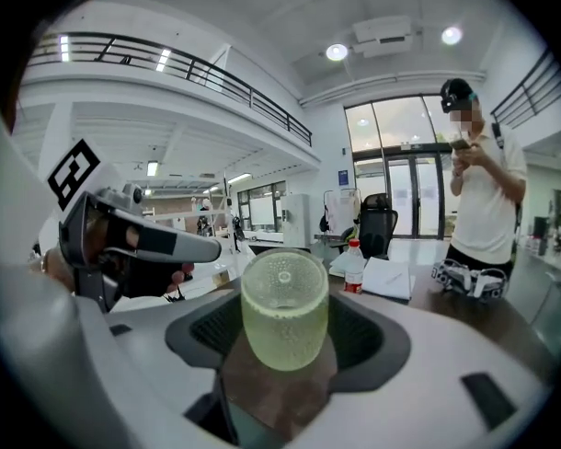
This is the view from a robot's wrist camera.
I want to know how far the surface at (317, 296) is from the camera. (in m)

0.08 m.

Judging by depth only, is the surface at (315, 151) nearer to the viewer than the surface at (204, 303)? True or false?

False.

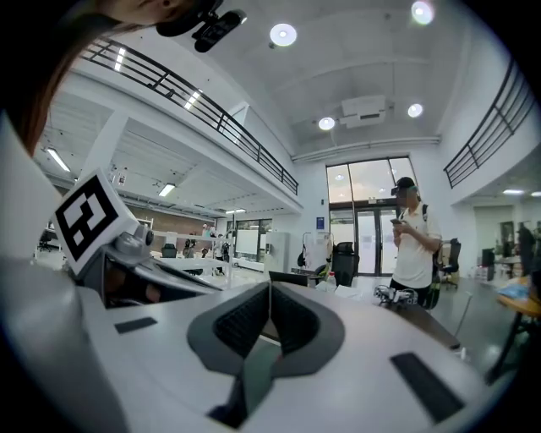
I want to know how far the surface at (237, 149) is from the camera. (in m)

2.06 m.

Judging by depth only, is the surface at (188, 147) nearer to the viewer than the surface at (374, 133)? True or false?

True.

